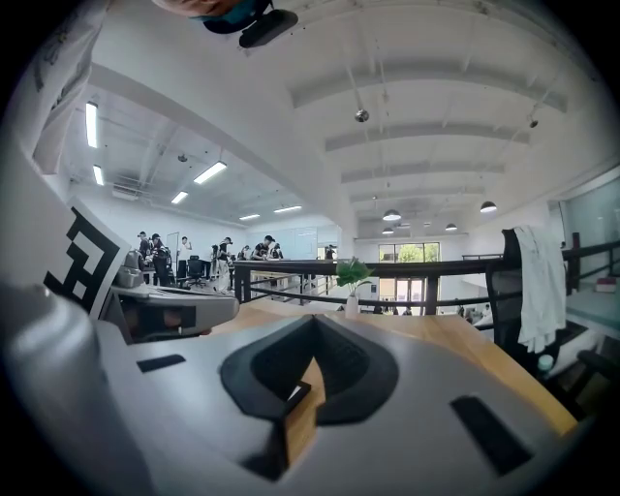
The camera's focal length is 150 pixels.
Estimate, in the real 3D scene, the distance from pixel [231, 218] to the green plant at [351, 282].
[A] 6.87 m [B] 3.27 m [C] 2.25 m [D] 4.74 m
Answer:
A
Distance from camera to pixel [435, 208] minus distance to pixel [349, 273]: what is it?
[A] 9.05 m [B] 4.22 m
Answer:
B
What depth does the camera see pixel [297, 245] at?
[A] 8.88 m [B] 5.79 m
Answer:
B
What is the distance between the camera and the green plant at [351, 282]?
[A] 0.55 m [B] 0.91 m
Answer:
A
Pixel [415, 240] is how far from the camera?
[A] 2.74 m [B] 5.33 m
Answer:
B
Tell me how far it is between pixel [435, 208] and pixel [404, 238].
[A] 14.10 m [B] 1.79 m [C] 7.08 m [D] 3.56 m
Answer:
B
